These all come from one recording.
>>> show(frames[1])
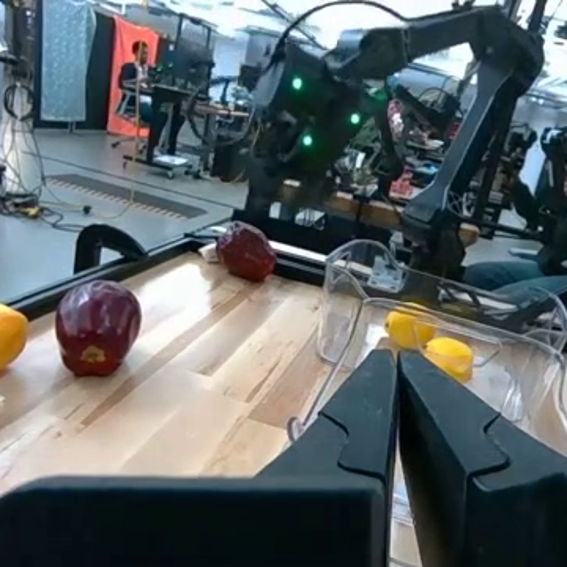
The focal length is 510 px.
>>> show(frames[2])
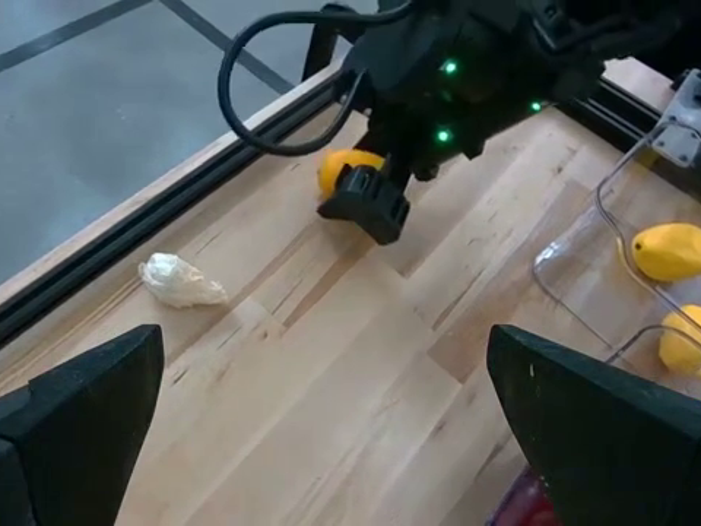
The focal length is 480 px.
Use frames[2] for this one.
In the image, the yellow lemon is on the right.
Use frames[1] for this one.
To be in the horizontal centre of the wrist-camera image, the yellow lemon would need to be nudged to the left.
